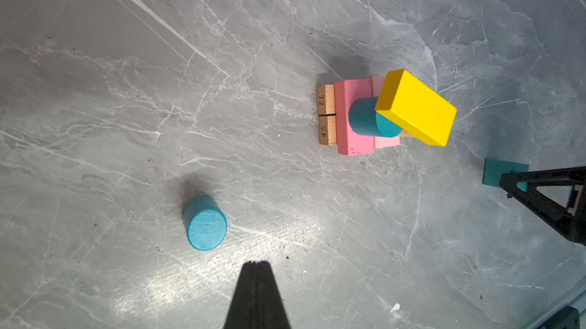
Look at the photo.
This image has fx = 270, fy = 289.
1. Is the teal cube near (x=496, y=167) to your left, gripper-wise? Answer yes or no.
no
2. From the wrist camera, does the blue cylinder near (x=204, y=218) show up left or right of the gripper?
left
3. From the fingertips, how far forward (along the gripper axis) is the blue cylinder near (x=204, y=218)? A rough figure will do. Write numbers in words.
eight centimetres
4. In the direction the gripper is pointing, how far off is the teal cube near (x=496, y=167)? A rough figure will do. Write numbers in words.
twenty-one centimetres
